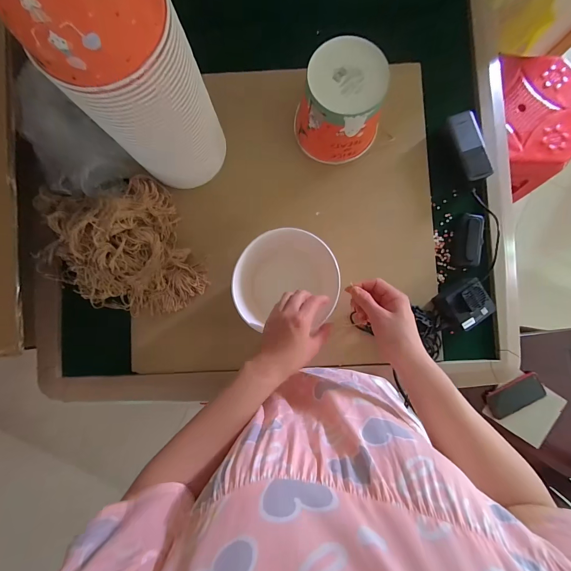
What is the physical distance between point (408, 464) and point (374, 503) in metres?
0.048

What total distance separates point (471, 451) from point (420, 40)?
0.850 metres

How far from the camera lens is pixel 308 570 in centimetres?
19.5

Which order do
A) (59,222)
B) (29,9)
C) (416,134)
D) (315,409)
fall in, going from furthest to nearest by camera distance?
(416,134) → (59,222) → (315,409) → (29,9)

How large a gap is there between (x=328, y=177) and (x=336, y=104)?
13.8 cm

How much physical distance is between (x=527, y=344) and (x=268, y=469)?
1.087m

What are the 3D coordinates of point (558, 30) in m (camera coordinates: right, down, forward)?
(0.893, -0.834, 1.006)

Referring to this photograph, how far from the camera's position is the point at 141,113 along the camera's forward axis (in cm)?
39.5

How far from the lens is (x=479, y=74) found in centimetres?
63.1

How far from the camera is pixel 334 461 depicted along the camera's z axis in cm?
28.8

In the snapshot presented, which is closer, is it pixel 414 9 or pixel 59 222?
pixel 59 222

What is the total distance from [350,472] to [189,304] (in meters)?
0.425

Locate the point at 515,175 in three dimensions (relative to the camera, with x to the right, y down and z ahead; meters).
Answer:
(0.660, -0.316, 0.881)

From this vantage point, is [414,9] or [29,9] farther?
[414,9]

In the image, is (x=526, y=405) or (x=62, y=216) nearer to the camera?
(x=62, y=216)

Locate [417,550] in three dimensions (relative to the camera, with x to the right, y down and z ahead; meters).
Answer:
(0.089, 0.178, 0.207)

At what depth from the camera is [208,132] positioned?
52.9 centimetres

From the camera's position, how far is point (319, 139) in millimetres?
558

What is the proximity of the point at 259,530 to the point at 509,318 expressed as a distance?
595 mm

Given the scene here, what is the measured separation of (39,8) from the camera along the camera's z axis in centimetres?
24.7

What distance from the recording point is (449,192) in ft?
2.042

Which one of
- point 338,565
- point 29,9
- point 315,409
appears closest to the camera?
point 338,565

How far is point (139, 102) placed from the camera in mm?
373
